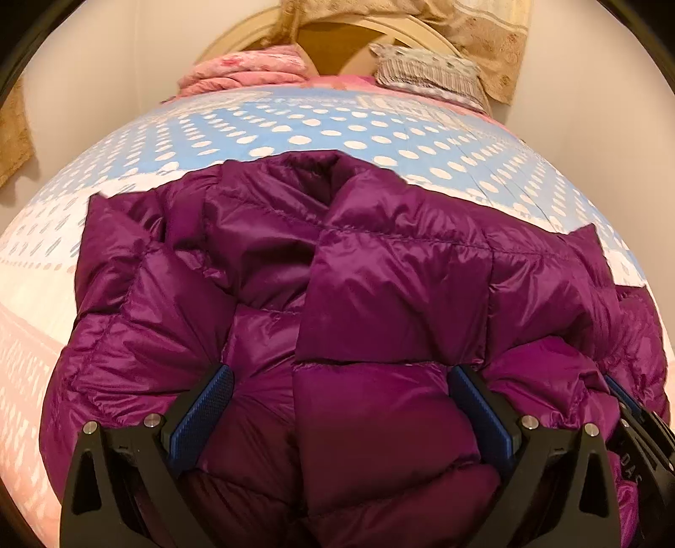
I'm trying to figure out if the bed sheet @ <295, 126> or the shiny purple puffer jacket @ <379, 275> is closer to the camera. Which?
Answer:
the shiny purple puffer jacket
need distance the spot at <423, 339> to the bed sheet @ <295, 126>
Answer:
0.390 meters
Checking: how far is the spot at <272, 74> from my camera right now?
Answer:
0.761 meters
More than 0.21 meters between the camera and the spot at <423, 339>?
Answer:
no
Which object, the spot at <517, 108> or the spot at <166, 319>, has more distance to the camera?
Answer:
the spot at <517, 108>
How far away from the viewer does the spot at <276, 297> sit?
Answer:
0.118 meters
